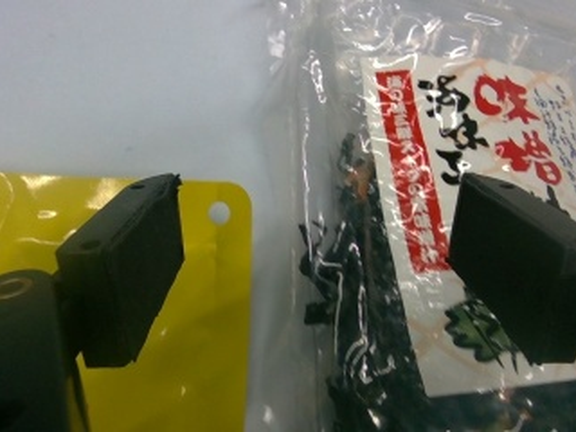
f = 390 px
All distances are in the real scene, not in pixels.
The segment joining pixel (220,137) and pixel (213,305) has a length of 0.063 metres.
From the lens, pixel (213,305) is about 0.117 metres away.
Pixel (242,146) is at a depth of 0.147 metres.
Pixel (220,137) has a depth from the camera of 0.147 metres.
